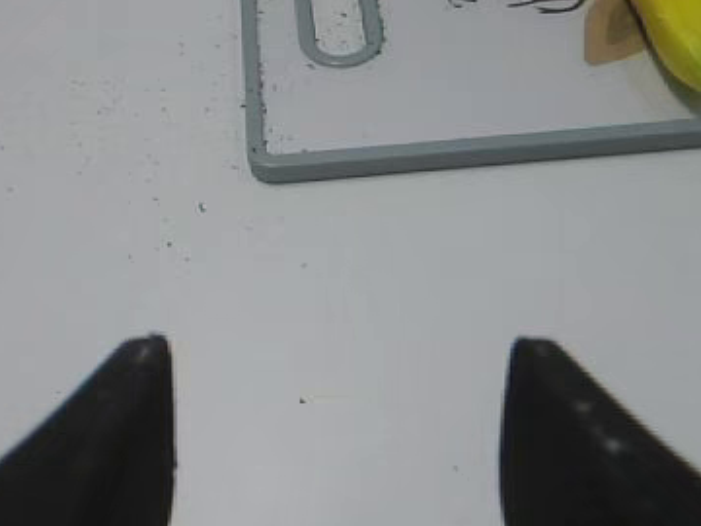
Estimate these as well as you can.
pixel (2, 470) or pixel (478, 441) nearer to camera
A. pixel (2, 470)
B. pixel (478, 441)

A

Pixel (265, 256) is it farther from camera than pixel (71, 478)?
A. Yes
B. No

A

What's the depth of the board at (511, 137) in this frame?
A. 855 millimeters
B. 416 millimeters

B

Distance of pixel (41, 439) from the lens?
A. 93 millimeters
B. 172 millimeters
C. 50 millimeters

A

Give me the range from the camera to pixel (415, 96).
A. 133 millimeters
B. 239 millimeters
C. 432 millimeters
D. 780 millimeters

C

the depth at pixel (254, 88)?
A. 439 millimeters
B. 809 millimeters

A

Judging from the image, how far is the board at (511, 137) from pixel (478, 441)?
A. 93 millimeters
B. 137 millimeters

B

